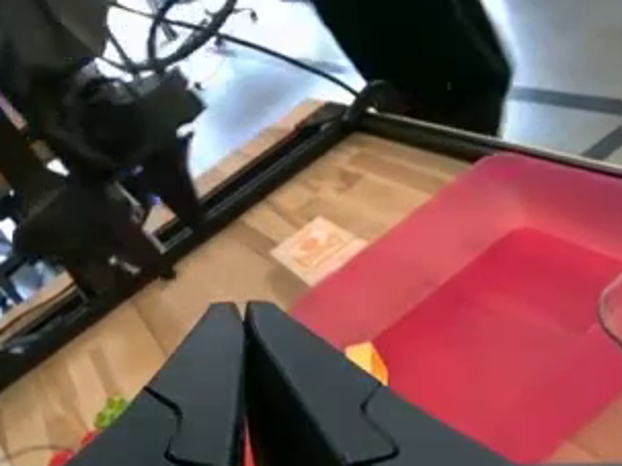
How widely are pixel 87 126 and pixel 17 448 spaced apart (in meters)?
0.382

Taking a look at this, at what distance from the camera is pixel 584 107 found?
2.451 metres

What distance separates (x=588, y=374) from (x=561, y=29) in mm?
2876

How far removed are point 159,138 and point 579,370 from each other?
0.289 metres

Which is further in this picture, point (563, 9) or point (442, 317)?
point (563, 9)

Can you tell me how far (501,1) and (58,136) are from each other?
11.351 feet

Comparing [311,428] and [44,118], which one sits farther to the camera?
[44,118]

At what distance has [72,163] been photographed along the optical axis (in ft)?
1.411

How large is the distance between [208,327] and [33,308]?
2.707ft

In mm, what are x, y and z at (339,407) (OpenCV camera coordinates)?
(3, 19, 73)

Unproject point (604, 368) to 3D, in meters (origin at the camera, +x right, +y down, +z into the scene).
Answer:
(0.163, 0.077, 0.414)

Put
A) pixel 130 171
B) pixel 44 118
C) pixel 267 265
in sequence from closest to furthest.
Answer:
pixel 44 118 → pixel 130 171 → pixel 267 265

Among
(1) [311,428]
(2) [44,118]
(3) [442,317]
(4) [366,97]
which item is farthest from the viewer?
(4) [366,97]

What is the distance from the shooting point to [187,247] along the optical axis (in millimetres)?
803

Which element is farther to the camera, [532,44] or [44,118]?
[532,44]

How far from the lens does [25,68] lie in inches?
14.58

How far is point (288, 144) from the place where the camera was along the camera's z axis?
89.1 cm

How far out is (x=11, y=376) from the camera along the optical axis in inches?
28.88

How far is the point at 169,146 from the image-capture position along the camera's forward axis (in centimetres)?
47.9

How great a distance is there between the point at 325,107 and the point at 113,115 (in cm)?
53.4

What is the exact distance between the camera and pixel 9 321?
2.768 ft

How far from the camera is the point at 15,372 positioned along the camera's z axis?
0.734 m

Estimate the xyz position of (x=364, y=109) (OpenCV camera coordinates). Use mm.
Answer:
(63, -155, 862)
